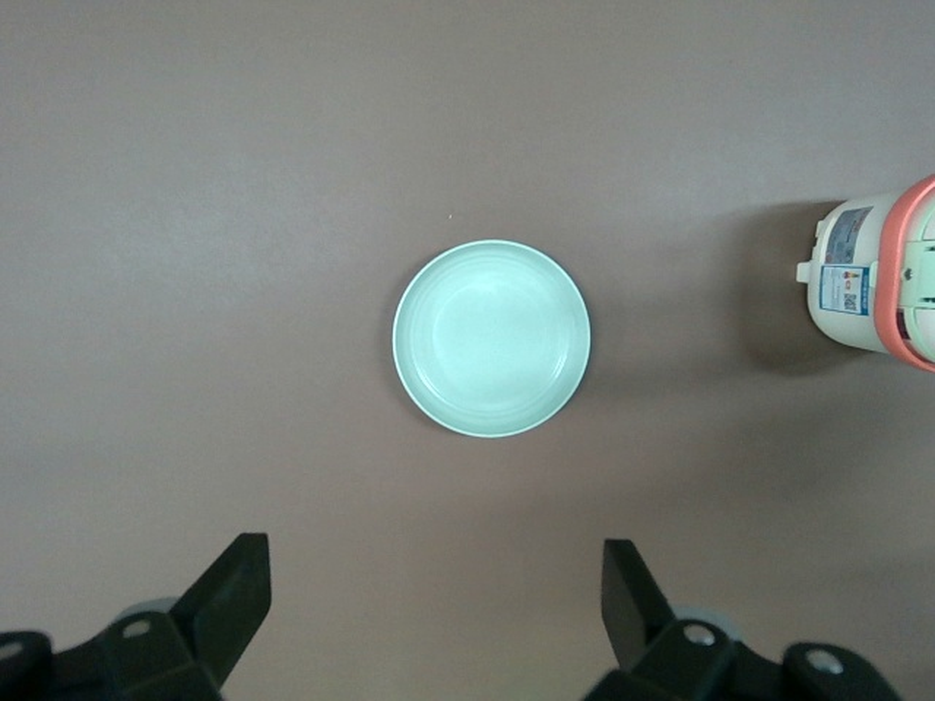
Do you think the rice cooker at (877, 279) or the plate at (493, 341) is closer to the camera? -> the rice cooker
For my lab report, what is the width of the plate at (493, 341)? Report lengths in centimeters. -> 18.9 centimeters
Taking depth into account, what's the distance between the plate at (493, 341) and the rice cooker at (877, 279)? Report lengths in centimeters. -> 32.1 centimeters
